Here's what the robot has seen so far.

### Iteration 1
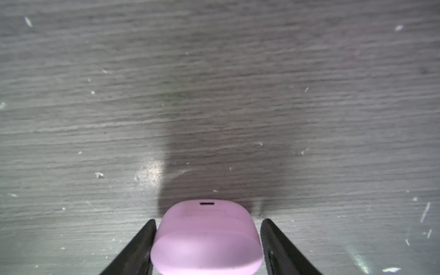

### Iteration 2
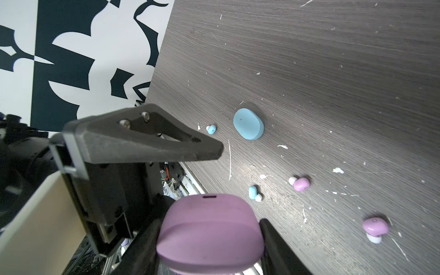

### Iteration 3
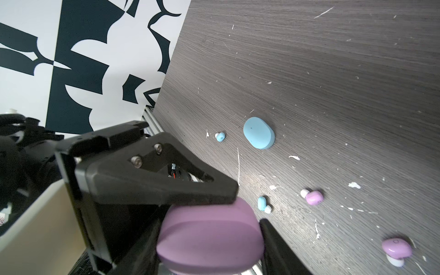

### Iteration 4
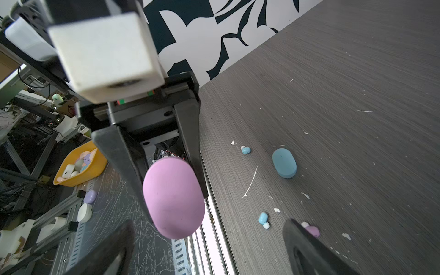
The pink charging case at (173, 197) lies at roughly 111 mm from the camera.
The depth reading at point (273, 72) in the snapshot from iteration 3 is 292 mm.
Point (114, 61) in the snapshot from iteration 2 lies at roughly 519 mm from the camera.
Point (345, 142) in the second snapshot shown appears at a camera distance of 206 mm.
